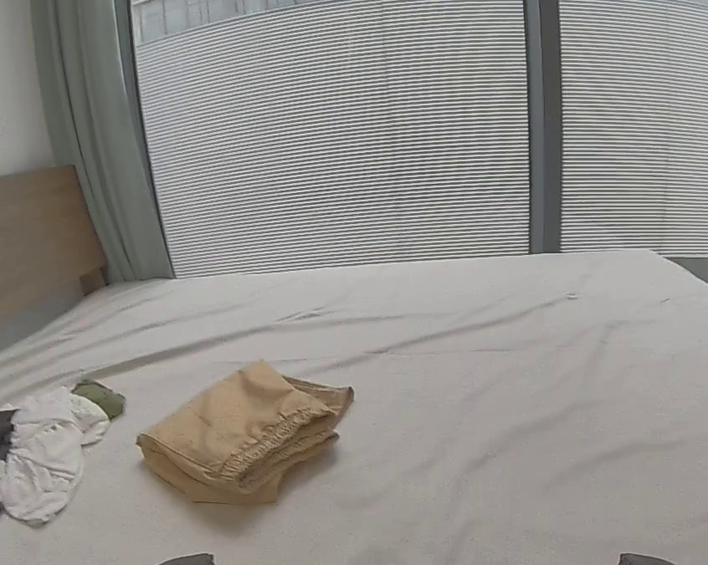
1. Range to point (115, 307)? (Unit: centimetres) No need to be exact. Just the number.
126
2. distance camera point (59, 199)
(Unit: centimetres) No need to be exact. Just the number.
137
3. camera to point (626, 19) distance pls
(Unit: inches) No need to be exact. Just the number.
43
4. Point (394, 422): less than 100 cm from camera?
Yep
